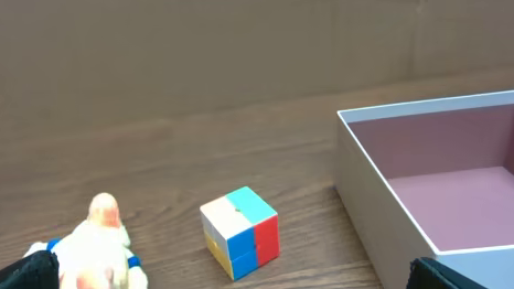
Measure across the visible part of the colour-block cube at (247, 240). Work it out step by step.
Physical size ≈ 6.6 cm
Opposite edges: (225, 196), (260, 266)
Apparent size = √((260 - 225)² + (266 - 196)²) = 78 px
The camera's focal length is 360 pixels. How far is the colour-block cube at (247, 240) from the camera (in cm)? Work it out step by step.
Depth = focal length × physical size / apparent size = 360 × 6.6 / 78 = 30.5 cm
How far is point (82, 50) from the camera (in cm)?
54.1
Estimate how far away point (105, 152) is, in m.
0.517
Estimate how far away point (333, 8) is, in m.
0.562
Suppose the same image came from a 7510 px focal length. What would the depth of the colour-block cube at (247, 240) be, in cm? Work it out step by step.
Depth = focal length × physical size / apparent size = 7510 × 6.6 / 78 = 635.5 cm
